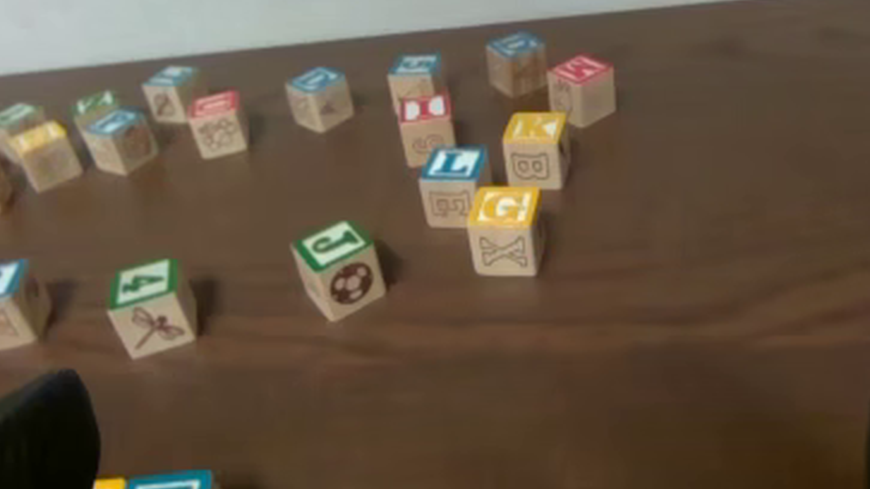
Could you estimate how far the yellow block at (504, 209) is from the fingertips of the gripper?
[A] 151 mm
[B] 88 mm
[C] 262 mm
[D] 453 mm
C
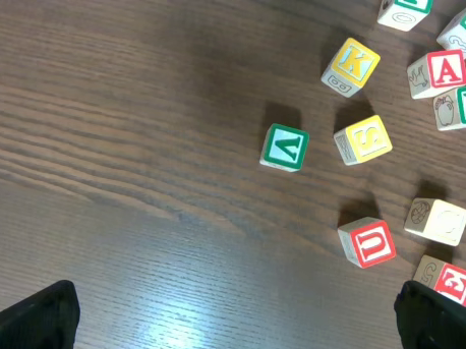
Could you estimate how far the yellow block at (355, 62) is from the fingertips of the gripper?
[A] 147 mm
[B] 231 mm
B
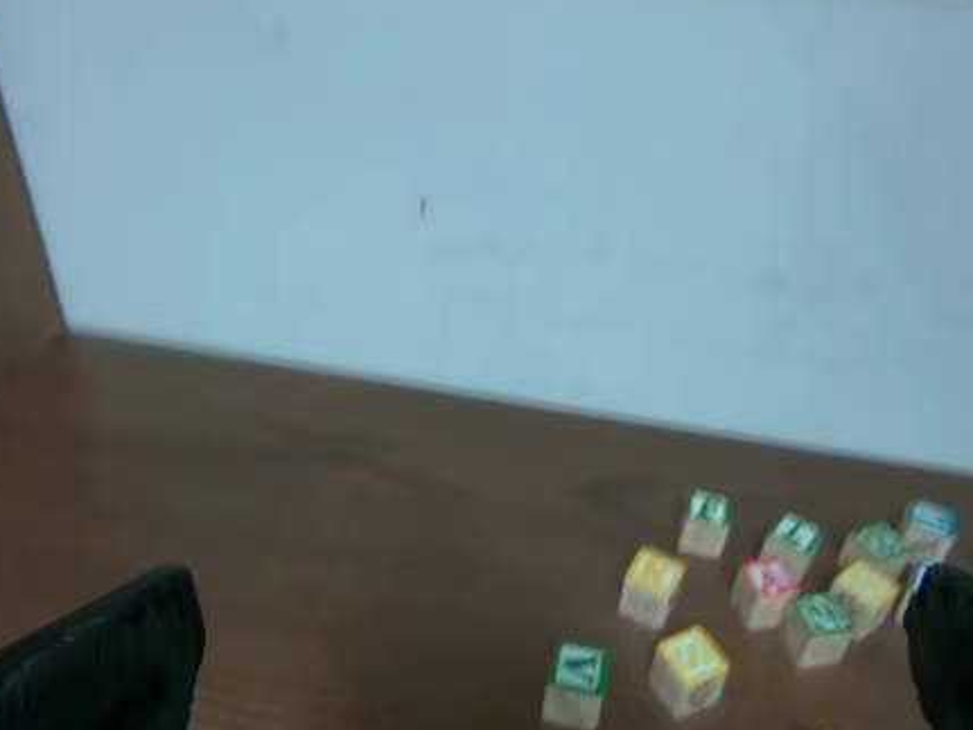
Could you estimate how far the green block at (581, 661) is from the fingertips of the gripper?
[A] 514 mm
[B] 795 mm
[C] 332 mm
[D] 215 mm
C
